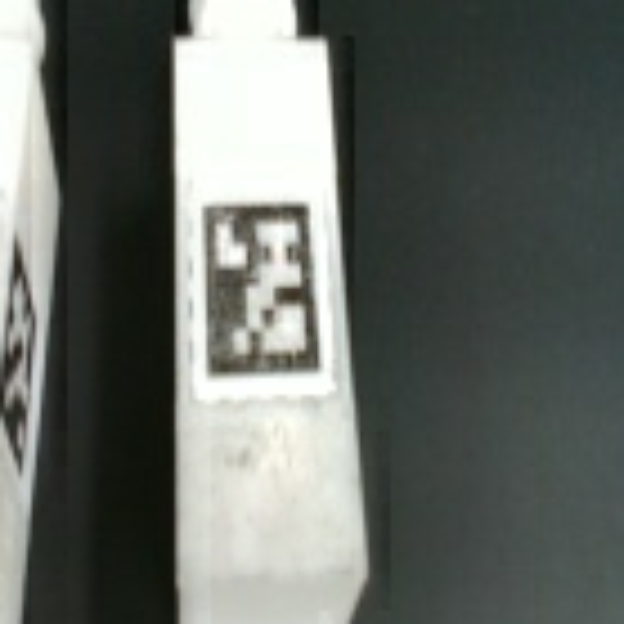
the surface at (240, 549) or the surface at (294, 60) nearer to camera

The surface at (240, 549).

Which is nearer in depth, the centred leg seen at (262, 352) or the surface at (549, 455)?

The centred leg seen at (262, 352).

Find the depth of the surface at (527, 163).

18.1 cm.

